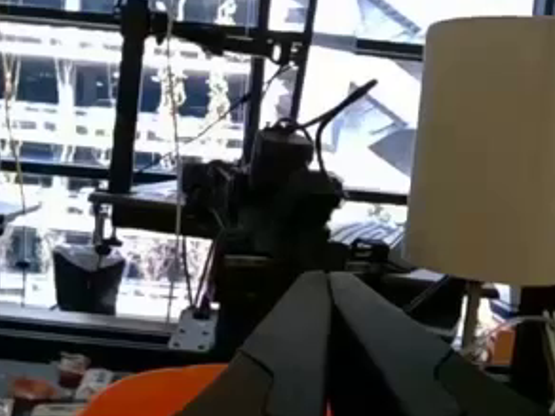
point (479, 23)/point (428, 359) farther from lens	Point (479, 23).
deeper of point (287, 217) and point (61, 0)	Point (61, 0).
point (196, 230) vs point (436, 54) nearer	Point (436, 54).
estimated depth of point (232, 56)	1341 millimetres.
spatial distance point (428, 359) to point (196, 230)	1099 millimetres.
